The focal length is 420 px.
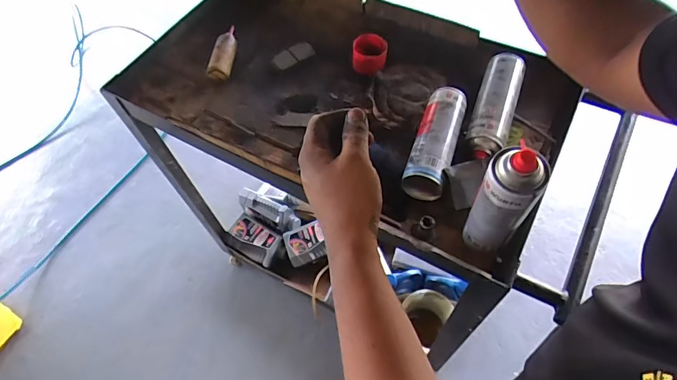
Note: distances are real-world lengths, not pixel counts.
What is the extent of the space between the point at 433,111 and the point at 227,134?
37.0cm

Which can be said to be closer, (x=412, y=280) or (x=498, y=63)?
(x=498, y=63)

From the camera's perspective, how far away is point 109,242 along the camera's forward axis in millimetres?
1512

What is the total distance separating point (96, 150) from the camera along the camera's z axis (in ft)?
5.764

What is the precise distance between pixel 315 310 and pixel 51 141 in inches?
55.13

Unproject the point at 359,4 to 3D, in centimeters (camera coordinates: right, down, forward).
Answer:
(4.5, -39.9, 90.4)

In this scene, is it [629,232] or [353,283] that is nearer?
[353,283]

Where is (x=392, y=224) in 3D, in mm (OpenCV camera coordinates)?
(82, 52, 630)

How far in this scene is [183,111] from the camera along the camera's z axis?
2.635 feet

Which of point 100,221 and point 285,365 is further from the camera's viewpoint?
point 100,221

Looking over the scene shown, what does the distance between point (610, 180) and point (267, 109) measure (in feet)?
1.926

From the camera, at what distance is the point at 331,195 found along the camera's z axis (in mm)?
353

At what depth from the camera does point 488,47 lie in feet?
2.670

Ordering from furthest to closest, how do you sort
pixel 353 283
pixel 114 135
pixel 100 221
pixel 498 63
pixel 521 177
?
1. pixel 114 135
2. pixel 100 221
3. pixel 498 63
4. pixel 521 177
5. pixel 353 283

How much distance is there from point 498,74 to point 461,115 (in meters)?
0.101

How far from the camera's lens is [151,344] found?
1.311m

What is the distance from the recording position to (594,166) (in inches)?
55.16

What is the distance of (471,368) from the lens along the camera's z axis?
4.141 ft

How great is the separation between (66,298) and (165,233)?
37.4 cm

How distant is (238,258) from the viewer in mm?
1417

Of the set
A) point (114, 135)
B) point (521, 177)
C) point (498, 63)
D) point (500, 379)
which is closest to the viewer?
point (521, 177)

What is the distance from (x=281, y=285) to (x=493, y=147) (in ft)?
2.836

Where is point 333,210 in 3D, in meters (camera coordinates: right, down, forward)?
(-0.004, 0.017, 0.352)
